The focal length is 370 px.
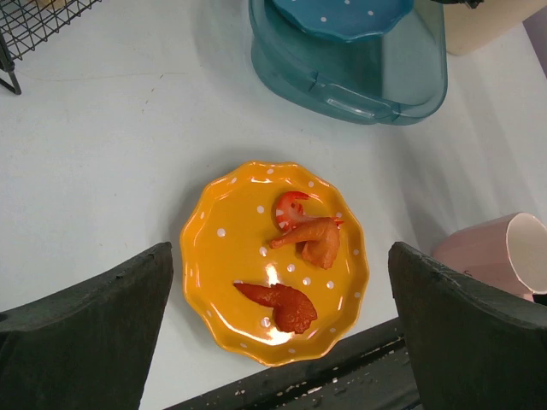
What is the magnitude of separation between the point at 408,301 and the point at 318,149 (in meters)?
0.33

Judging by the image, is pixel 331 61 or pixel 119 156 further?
pixel 331 61

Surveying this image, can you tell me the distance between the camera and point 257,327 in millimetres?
342

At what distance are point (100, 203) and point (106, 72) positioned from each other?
13.2 cm

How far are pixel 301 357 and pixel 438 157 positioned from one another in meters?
0.34

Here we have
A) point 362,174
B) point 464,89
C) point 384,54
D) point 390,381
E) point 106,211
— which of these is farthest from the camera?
point 464,89

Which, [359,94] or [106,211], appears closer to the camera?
[106,211]

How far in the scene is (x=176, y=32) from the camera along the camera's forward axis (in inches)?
15.73

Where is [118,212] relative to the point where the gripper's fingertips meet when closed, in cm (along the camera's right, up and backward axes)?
(-14.0, 1.3, -18.0)

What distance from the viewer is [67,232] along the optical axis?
309mm

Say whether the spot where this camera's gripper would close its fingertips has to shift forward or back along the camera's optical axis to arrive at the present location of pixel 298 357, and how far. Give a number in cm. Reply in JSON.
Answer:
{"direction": "forward", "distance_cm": 18.7}

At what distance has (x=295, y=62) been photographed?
0.35 metres

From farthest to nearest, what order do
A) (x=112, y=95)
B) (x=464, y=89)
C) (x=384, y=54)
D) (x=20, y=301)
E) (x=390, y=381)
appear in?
(x=464, y=89) > (x=384, y=54) > (x=390, y=381) > (x=112, y=95) > (x=20, y=301)

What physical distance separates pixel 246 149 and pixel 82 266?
19.2 centimetres

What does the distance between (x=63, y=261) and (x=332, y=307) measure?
0.25 meters

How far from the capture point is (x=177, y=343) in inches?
12.64

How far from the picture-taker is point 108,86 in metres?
0.35

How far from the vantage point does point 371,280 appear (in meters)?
0.42

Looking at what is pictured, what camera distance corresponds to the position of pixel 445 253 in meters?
0.43

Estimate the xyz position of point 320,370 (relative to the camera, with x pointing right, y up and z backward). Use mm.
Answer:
(47, -167, -368)

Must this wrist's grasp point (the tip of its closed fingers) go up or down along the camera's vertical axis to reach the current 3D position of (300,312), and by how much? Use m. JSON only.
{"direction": "down", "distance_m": 0.082}

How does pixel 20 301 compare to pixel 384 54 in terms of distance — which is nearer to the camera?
pixel 20 301

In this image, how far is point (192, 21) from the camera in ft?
1.35

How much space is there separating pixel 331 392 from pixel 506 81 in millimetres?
610

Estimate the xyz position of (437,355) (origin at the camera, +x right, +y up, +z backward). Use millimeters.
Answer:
(46, -42, -101)

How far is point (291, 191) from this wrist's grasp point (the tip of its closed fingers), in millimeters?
242

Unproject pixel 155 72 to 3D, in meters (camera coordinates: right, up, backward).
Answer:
(-0.121, 0.136, -0.378)
